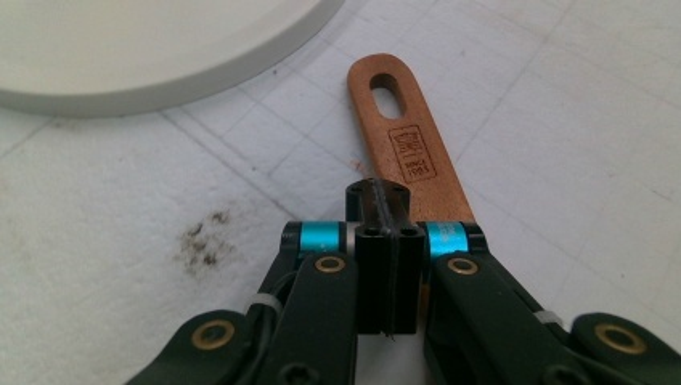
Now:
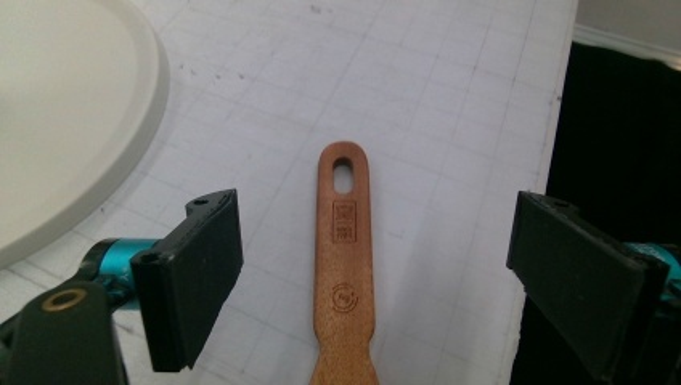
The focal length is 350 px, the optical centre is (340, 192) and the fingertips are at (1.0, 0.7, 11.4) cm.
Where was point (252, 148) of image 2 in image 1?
[467, 44]
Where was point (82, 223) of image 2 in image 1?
[249, 82]
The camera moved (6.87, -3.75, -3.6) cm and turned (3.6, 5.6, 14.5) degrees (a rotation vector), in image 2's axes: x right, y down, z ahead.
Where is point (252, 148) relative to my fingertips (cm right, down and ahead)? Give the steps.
In image 1: (467, 44)
Lens distortion: small
Without the rotation = (467, 44) rotated by (-3.6, -5.6, -14.5) degrees = (391, 51)
Disparity in x = 391 - 252 = 139 px
Pixels from centre = 391 - 340 = 51 px
Depth = (focal length * move right - pixels from centre * move ahead) / disparity = (350 * 6.87 - 51 * (-3.6)) / 139 = (2404.5 - (-183.6)) / 139 = 2588.1 / 139 = 18.6 cm
Right of the camera = (x - centre x) * depth / focal length = (252 - 340) * 18.6 / 350 = -4.7 cm
Down from the camera = (y - centre y) * depth / focal length = (148 - 192) * 18.6 / 350 = -2.3 cm
From the fingertips = (right, down, depth) - fingertips = (-4.7, -2.3, 18.6) - (1.0, 0.7, 11.4) = (-5.7, -3.0, 7.2) cm
Would the fingertips close on that exact spot? no
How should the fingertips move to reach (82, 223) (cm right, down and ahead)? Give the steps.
In image 1: (249, 82)
Lens distortion: small
Without the rotation = (249, 82) rotated by (-3.6, -5.6, -14.5) degrees = (191, 133)
Disparity in x = 191 - 82 = 109 px
Pixels from centre = 191 - 340 = -149 px
Depth = (focal length * move right - pixels from centre * move ahead) / disparity = (350 * 6.87 - (-149) * (-3.6)) / 109 = (2404.5 - 536.4) / 109 = 1868.1 / 109 = 17.1 cm
Right of the camera ~ -12.8 cm
Down from the camera ~ 1.5 cm
From the fingertips = (right, down, depth) - fingertips = (-12.8, 1.5, 17.1) - (1.0, 0.7, 11.4) = (-13.8, 0.8, 5.7) cm
Would the fingertips close on that exact spot? no
